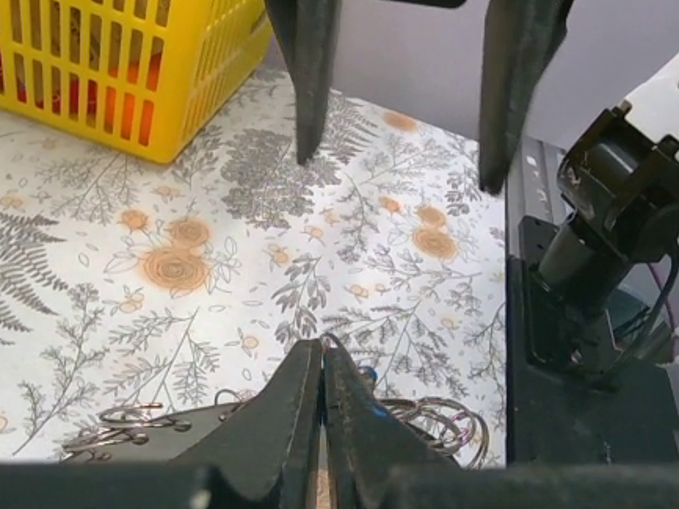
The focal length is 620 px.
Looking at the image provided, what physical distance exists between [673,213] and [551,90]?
34.3 cm

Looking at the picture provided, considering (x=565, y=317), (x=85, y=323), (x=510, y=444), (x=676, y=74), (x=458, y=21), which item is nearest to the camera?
(x=85, y=323)

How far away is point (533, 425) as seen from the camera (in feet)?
1.290

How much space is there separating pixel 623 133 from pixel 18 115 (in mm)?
454

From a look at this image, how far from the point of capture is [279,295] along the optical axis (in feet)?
1.367

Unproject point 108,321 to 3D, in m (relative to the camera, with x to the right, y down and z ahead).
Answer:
(-0.135, 0.040, 0.356)

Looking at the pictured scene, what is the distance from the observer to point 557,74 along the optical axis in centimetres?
70.5

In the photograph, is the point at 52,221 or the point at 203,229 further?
the point at 203,229

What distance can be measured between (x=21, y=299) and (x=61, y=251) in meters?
0.050

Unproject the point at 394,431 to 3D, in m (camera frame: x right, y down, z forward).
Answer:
(0.008, 0.026, 0.090)

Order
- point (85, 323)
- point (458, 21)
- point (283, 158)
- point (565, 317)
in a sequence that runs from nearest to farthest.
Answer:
point (85, 323)
point (565, 317)
point (283, 158)
point (458, 21)

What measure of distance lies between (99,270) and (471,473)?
15.22 inches

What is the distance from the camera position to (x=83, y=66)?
0.436 meters

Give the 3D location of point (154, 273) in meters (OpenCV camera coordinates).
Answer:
(-0.121, 0.012, 0.398)

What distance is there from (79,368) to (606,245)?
1.203 ft

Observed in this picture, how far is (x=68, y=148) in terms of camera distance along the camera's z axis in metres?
0.476

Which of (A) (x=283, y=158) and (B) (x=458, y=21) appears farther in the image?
(B) (x=458, y=21)

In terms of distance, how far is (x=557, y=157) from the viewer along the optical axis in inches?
28.90

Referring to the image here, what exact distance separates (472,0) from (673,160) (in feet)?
1.143

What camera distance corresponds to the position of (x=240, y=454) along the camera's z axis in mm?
80

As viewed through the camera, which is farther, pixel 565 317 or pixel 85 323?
pixel 565 317

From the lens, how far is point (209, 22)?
1.384 ft

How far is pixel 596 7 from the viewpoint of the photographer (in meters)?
0.656
